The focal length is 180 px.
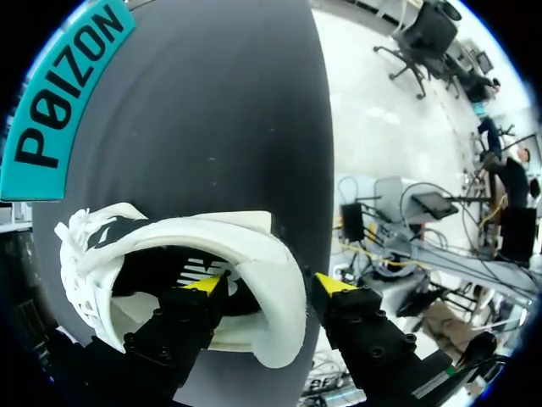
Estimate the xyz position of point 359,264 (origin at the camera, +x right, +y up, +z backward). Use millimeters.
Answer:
(479, -309, -859)

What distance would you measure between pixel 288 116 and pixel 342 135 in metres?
0.959

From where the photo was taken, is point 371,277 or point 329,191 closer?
point 329,191

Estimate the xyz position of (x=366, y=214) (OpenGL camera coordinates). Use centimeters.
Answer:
(49.7, -3.1, -85.0)

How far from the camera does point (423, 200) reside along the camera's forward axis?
0.601 meters

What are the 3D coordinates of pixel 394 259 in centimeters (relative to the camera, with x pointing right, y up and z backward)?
(66.5, -28.0, -77.8)

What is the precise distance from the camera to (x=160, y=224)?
8.4 cm

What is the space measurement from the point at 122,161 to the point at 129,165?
0.58 inches

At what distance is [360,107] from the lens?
97.6cm

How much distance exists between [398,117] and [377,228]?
94.0 centimetres

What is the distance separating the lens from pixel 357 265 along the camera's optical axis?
2.814ft

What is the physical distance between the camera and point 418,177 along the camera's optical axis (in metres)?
1.031

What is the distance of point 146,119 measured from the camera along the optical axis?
0.496 feet

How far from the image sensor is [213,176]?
0.529 ft

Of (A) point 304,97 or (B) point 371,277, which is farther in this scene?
(B) point 371,277

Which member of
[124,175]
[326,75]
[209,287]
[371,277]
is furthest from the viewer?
[371,277]

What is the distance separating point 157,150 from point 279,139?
5.04 inches

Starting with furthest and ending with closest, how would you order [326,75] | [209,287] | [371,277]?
[371,277]
[326,75]
[209,287]

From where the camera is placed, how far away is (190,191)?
0.159 m

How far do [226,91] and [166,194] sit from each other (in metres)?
0.127

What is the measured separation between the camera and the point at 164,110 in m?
0.153

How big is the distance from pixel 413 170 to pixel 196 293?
1.500 m

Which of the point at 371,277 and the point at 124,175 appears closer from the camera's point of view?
the point at 124,175
